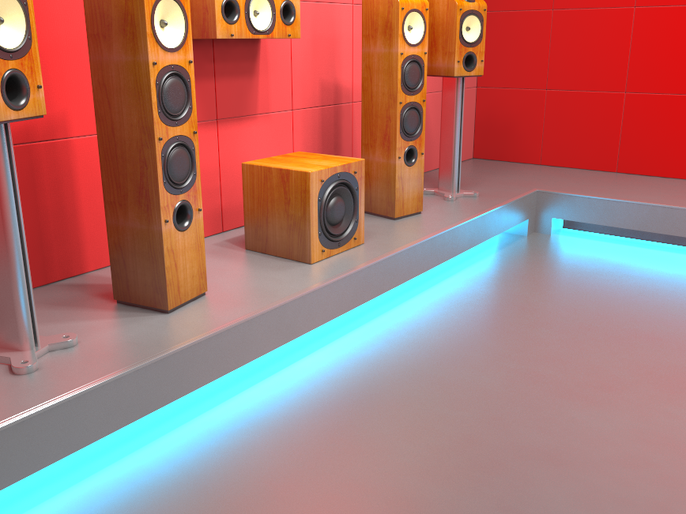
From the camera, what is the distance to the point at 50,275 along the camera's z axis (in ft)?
8.09

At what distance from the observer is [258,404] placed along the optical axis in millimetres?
2156

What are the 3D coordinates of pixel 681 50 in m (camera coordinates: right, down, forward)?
(1.97, -1.21, 4.11)

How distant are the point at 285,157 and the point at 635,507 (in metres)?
1.82

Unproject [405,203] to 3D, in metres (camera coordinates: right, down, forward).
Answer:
(0.30, -0.26, 3.35)

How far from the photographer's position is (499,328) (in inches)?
107

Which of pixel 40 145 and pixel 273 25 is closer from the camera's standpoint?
pixel 40 145

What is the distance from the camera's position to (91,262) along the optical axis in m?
2.60

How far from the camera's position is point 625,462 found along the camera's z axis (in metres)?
1.87

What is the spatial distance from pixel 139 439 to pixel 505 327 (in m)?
1.45

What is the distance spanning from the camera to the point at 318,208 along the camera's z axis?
265 cm

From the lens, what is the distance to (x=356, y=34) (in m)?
3.67

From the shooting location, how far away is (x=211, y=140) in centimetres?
298

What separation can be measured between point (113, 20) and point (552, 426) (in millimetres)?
1717

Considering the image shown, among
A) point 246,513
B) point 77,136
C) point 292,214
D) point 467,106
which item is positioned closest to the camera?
point 246,513

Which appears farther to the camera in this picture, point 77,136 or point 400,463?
point 77,136

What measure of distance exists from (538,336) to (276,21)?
162 centimetres

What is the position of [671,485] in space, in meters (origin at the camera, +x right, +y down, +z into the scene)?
(0.82, 0.57, 1.77)

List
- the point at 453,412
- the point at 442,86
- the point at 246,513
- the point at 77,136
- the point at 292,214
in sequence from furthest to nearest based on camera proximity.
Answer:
the point at 442,86
the point at 292,214
the point at 77,136
the point at 453,412
the point at 246,513

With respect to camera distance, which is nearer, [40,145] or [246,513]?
[246,513]

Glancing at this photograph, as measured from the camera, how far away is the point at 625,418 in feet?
6.84

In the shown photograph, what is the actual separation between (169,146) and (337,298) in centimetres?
83

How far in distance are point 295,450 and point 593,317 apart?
4.86 feet
